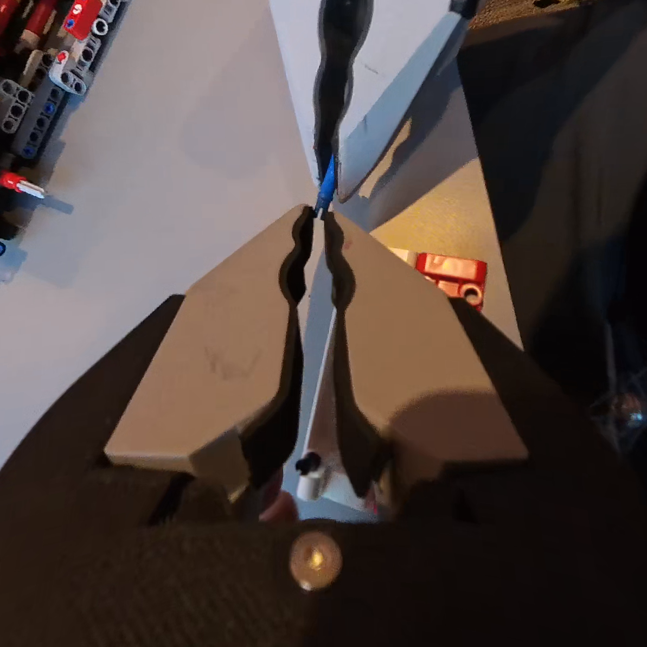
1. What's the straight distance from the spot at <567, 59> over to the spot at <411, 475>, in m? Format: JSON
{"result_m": 0.179}
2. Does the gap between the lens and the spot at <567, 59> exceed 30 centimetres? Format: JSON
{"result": false}
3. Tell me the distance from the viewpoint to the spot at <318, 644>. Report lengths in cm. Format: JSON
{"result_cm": 4.9}
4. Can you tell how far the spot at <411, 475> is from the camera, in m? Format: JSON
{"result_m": 0.070}
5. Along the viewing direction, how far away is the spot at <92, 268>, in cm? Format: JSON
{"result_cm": 20.0}
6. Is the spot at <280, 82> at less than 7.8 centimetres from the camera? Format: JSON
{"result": false}
